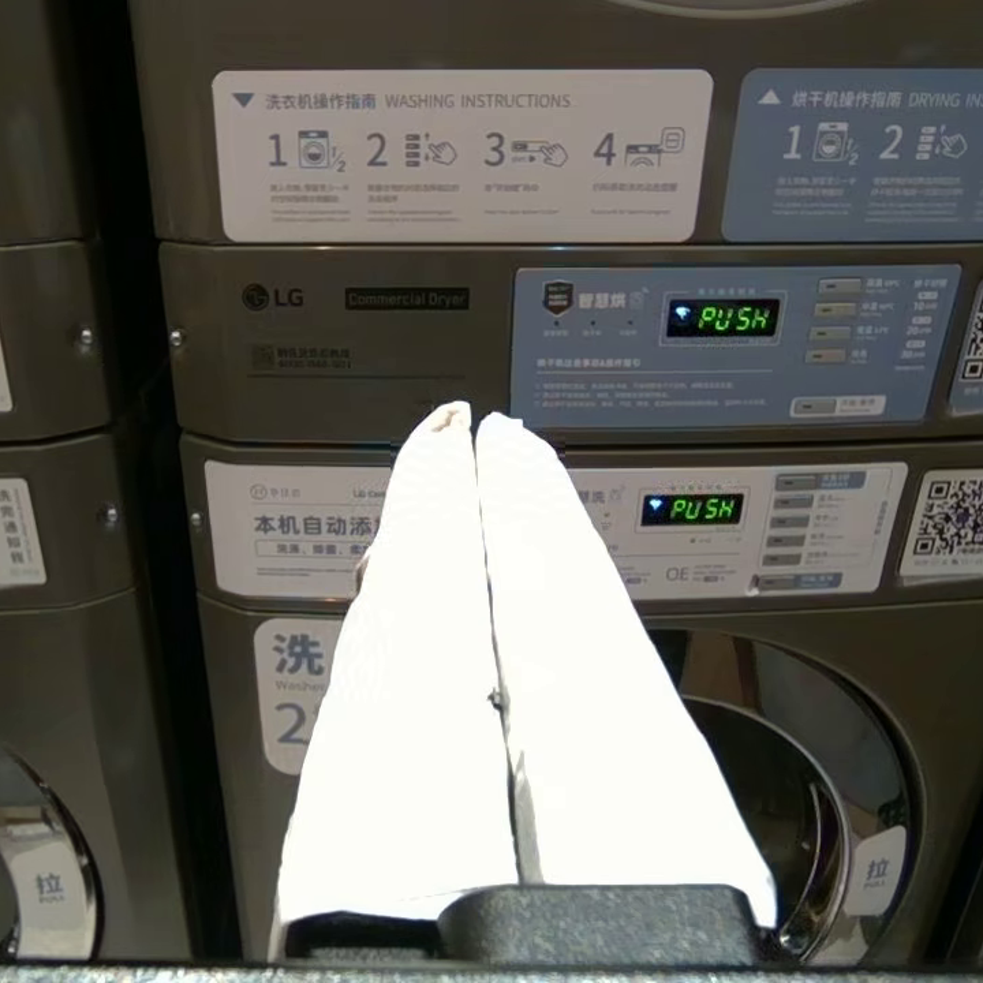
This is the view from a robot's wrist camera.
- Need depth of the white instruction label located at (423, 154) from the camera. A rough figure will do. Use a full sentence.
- By my estimate, the white instruction label located at (423, 154) is 520 millimetres from the camera.
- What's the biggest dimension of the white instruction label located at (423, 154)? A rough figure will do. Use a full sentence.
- Measured end to end, the white instruction label located at (423, 154) is approximately 283 millimetres.
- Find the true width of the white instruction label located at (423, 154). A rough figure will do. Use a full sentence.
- The span of the white instruction label located at (423, 154) from edge to edge is 93 millimetres.
